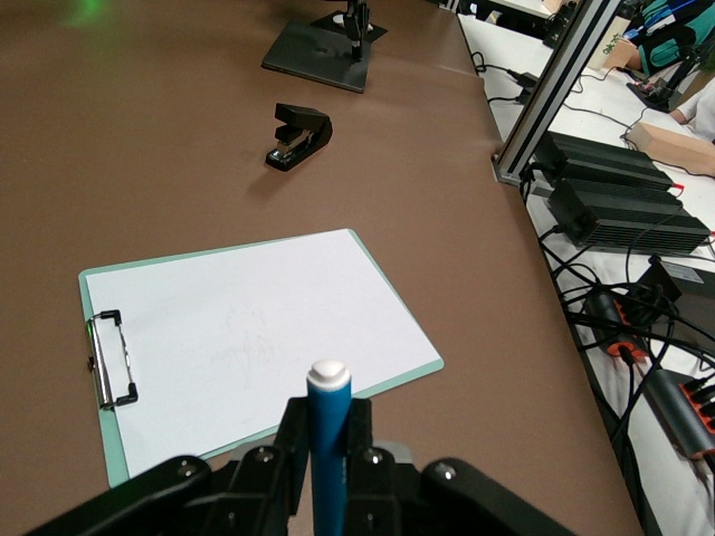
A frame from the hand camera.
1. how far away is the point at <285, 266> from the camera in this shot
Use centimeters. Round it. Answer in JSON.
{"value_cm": 49}
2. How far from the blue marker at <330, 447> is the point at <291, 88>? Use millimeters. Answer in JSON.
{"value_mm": 800}
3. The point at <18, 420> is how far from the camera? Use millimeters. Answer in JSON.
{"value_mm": 317}
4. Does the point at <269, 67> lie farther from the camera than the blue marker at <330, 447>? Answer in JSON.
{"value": true}
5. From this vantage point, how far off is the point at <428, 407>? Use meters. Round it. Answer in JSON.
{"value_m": 0.41}
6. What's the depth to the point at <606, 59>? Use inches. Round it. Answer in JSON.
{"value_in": 65}
